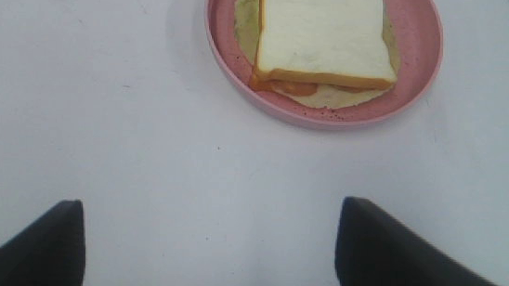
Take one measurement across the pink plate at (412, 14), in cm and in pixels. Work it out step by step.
Actual size ≈ 20.4 cm
Edges: (207, 29), (441, 29)
Size in pixels = 441 − 207 = 234 px
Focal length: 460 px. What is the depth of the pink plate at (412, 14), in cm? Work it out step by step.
Depth = focal length × actual size ÷ size in pixels = 460 × 20.4 ÷ 234 = 40.1 cm
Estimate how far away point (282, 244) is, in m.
0.35
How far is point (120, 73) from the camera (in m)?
0.41
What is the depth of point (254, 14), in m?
0.41
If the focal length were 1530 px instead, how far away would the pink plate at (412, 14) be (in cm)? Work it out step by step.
Depth = focal length × actual size ÷ size in pixels = 1530 × 20.4 ÷ 234 = 133.4 cm
